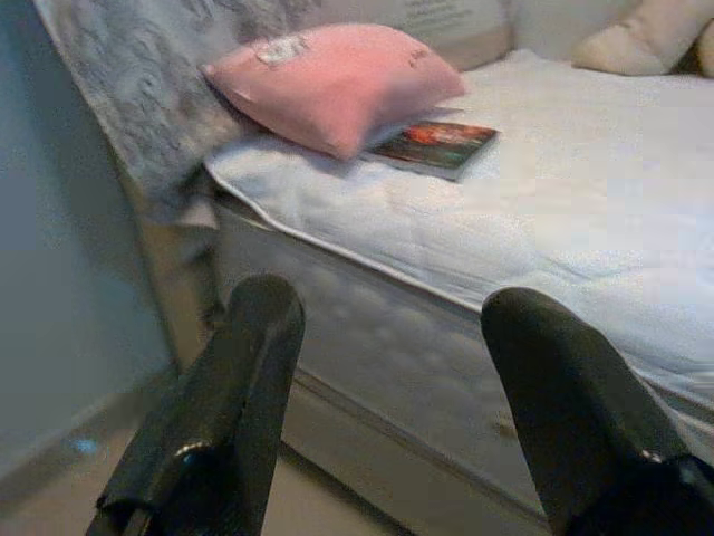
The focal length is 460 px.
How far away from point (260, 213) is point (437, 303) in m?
0.276

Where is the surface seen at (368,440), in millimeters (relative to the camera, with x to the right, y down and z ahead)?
(10, 251, 666)

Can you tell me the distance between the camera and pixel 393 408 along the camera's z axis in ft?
1.965

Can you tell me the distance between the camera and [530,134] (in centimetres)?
72.8

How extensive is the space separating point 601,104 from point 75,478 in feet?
4.076

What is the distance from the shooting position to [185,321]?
85.0 cm

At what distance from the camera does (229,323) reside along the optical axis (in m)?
0.080

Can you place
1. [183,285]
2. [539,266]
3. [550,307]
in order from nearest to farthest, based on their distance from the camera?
1. [550,307]
2. [539,266]
3. [183,285]

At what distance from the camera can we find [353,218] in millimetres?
558

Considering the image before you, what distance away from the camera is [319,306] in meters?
0.602

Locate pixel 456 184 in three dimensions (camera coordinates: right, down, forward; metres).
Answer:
(0.119, -0.105, 0.568)

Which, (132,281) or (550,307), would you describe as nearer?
(550,307)

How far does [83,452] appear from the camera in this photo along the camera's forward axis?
2.906ft

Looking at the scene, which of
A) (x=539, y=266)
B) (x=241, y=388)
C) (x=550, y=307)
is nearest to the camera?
(x=241, y=388)

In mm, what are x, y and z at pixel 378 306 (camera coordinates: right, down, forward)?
(20, 45, 541)

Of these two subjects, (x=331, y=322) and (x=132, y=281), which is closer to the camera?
(x=331, y=322)

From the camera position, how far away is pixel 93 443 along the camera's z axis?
0.895 metres

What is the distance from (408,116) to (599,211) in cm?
34.8

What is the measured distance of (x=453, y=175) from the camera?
0.583m

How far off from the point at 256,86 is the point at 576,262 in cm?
47.0

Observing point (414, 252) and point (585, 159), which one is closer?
point (414, 252)

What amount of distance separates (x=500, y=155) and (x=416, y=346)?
307 millimetres

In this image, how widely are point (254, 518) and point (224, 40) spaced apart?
2.464 ft
